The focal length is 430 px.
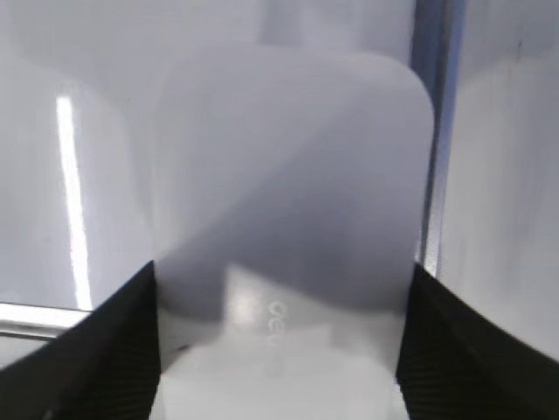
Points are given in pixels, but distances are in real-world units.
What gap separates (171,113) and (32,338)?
0.214 metres

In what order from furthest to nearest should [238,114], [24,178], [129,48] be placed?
[24,178]
[129,48]
[238,114]

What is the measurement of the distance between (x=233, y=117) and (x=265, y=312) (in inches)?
1.84

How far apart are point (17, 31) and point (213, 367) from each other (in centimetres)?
18.5

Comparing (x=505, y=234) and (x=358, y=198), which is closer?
(x=358, y=198)

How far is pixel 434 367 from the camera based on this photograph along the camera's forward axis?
0.287 feet

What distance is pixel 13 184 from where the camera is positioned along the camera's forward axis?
22.2 centimetres

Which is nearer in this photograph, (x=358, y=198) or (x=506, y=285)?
(x=358, y=198)

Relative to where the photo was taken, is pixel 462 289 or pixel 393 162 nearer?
pixel 393 162

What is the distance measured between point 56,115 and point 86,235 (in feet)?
0.202

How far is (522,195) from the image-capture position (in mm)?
190

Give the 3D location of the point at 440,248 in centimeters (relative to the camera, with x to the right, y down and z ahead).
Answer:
(7.4, 2.5, 20.0)

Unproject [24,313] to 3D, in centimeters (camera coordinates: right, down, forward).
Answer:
(-14.2, 6.6, 23.8)

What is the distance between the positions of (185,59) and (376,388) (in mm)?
153

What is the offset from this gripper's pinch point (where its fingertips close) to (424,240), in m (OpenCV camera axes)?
(0.067, -0.004, 0.075)

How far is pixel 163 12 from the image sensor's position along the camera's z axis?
0.619 ft

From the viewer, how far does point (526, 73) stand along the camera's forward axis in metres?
0.177

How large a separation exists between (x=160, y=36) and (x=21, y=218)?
0.122 meters

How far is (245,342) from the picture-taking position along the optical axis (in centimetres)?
10.6

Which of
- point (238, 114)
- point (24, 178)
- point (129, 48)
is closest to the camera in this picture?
point (238, 114)

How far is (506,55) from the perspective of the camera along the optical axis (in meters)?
0.177

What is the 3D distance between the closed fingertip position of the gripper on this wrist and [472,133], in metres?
0.118

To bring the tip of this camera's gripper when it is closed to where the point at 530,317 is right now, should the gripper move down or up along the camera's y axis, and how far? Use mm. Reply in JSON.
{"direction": "down", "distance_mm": 33}

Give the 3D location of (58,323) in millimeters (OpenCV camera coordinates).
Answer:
(-121, 70, 234)

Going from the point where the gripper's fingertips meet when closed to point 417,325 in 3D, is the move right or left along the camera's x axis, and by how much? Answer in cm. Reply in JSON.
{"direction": "right", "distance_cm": 3.1}

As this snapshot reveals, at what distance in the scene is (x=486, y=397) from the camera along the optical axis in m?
0.067

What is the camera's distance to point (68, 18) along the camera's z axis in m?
0.196
